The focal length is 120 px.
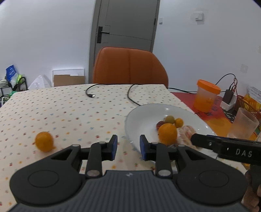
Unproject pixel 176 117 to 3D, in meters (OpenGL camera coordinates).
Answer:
(0.125, -0.023, -0.304)

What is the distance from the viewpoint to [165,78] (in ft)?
2.391

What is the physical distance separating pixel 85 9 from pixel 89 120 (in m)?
1.613

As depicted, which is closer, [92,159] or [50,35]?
[92,159]

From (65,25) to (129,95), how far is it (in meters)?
1.500

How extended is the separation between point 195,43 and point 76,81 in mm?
1478

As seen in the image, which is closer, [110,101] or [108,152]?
[108,152]

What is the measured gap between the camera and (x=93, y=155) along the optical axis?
7.9cm

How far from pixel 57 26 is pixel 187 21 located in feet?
5.099

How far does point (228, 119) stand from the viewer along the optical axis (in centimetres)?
38.9

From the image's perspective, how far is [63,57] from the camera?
134.8 centimetres

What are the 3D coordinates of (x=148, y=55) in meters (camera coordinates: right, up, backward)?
(0.120, 0.334, -0.705)

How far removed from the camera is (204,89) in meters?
0.376

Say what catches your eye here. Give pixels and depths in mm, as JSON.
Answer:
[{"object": "desk", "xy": [65, 104], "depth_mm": 326}]

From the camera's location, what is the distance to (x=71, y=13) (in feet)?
3.491

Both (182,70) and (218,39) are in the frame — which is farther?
(182,70)

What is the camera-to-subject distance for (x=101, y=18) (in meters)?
1.216

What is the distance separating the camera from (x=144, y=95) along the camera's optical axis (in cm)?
43.8
